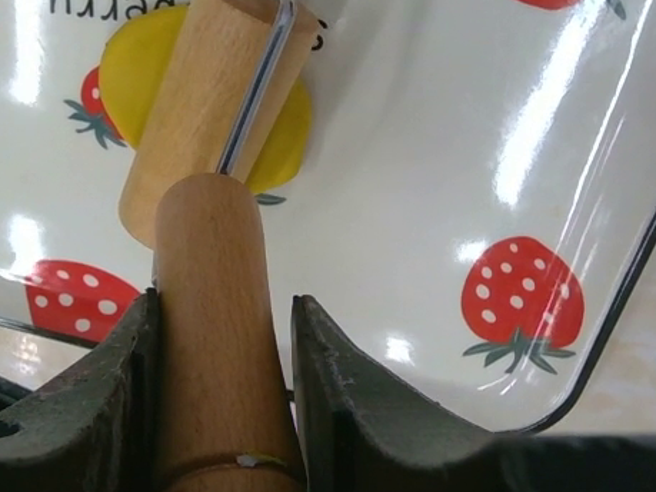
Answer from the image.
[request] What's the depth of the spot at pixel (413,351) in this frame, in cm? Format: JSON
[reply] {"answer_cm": 28.0}
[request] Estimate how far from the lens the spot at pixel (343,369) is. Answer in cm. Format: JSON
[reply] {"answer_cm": 9.5}
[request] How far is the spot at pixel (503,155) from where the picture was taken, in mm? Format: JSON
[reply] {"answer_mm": 226}
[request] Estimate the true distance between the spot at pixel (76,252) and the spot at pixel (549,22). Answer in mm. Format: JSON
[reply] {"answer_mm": 219}
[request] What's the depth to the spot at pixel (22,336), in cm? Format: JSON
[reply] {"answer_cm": 32.2}
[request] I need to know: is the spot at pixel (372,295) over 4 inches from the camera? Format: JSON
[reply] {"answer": true}
